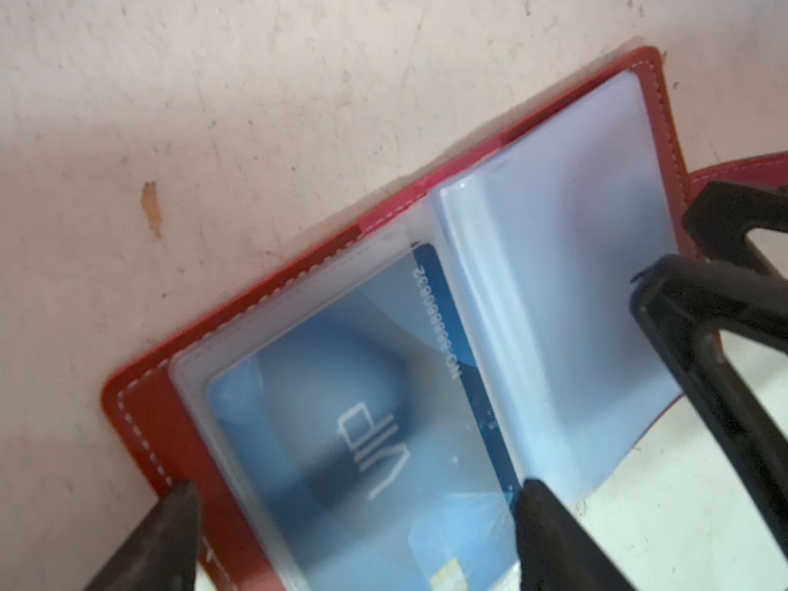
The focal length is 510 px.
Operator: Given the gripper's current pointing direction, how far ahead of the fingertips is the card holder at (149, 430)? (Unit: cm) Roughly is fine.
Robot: Roughly 1 centimetre.
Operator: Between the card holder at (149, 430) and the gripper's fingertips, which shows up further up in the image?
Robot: The card holder at (149, 430) is further up in the image.
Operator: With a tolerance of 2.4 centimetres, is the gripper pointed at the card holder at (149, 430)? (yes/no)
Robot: No
